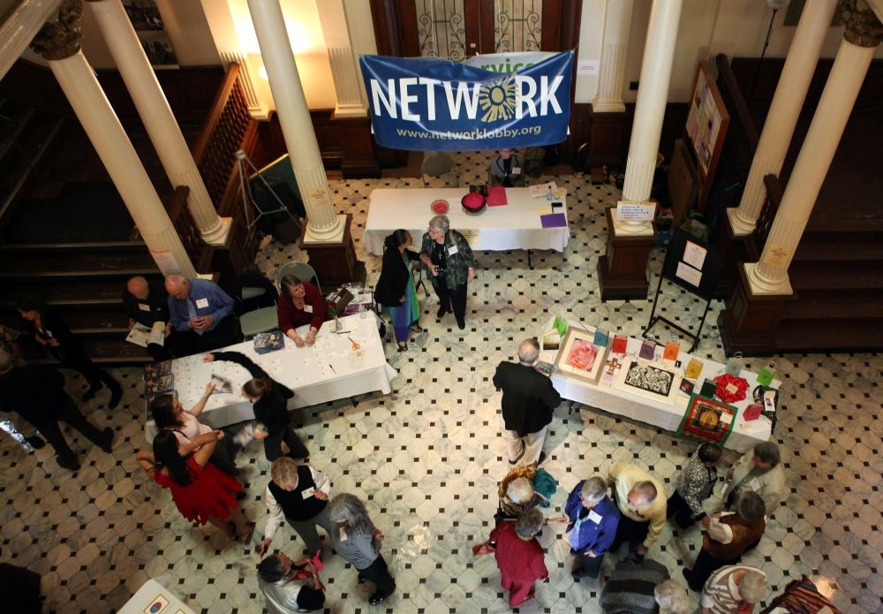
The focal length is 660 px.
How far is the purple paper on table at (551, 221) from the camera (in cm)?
803.9
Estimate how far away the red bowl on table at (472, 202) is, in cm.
820.3
